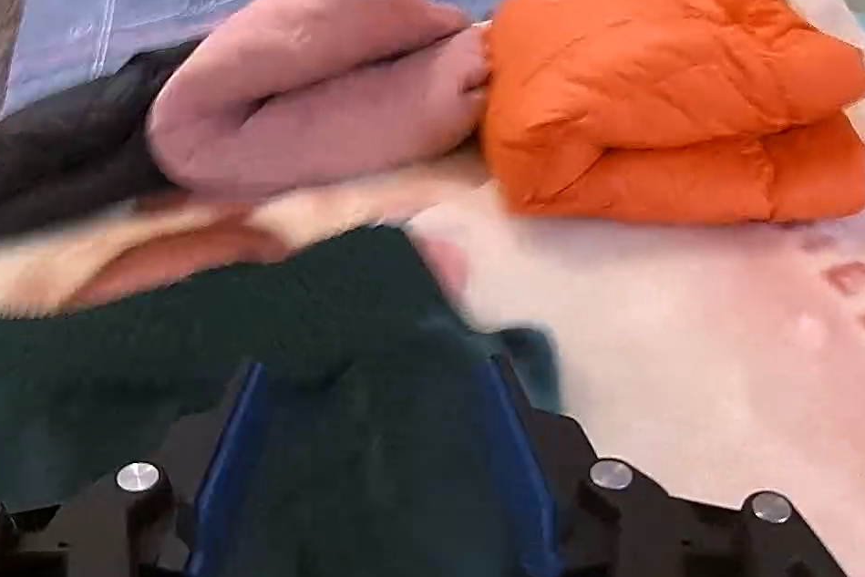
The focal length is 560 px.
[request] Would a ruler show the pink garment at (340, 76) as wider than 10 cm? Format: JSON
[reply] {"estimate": true}
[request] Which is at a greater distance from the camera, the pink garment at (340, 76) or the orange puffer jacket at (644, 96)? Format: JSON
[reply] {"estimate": "pink garment"}
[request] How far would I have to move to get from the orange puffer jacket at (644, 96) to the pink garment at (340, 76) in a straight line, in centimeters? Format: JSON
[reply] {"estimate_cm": 19.4}
